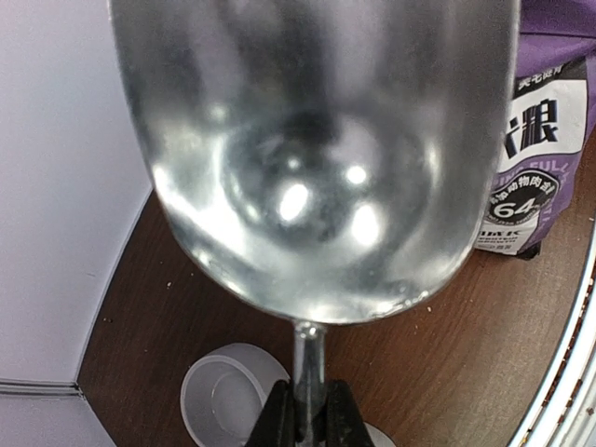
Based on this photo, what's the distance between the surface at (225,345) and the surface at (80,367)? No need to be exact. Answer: 18 in
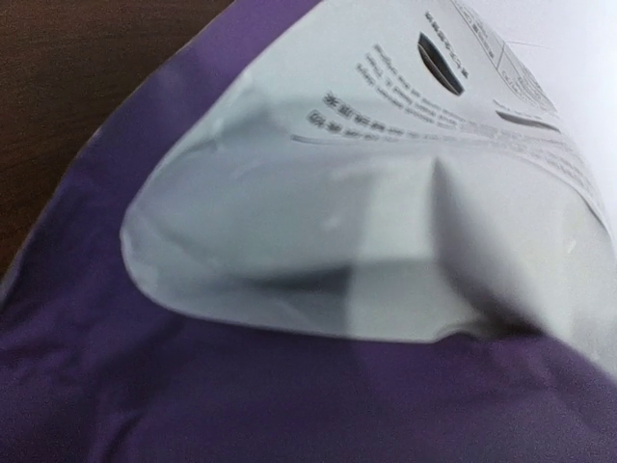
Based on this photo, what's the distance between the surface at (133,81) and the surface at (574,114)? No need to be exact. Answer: 26 in
